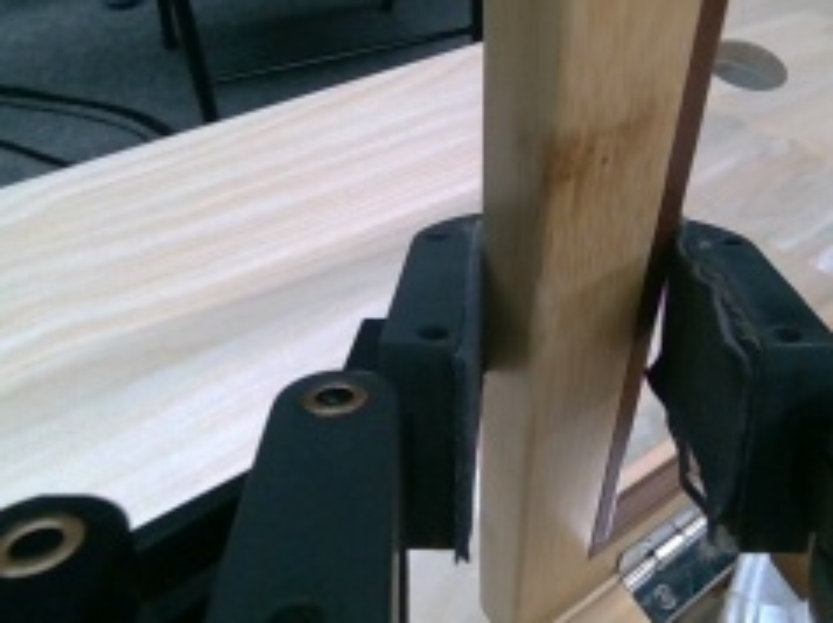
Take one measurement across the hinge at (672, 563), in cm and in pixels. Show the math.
Real span ≈ 1.6 cm
Edge pixels: (650, 536), (699, 595)
Span in pixels = √((699 - 650)² + (595 - 536)²) = 77 px
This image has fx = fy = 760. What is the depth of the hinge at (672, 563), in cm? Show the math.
Distance = focal length · real span / span in pixels = 760 · 1.6 / 77 = 15.8 cm
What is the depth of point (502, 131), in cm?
8.1
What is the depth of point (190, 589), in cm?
6.3
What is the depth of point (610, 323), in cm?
9.7
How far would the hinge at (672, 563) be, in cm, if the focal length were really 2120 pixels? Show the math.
Distance = focal length · real span / span in pixels = 2120 · 1.6 / 77 = 44.1 cm
